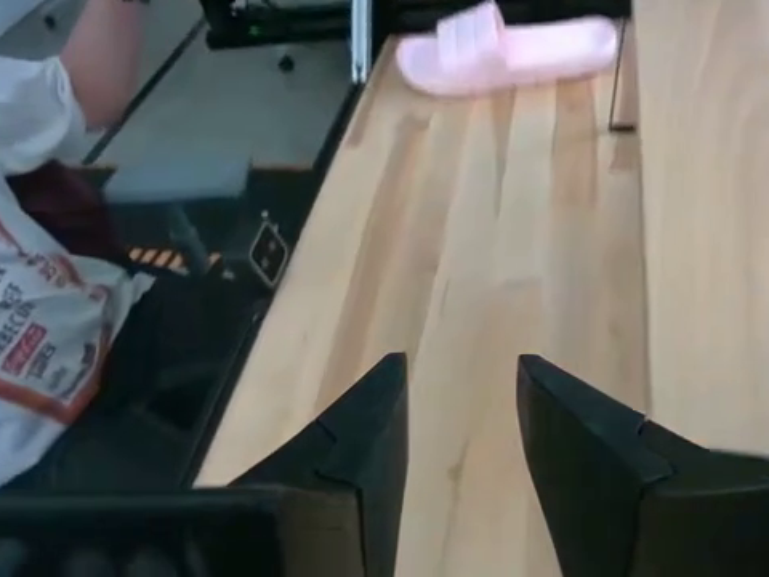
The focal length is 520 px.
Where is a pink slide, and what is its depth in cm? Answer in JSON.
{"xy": [479, 56], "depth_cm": 57.2}
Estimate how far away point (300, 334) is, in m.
0.435
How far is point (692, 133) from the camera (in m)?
0.284
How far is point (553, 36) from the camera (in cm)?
59.8
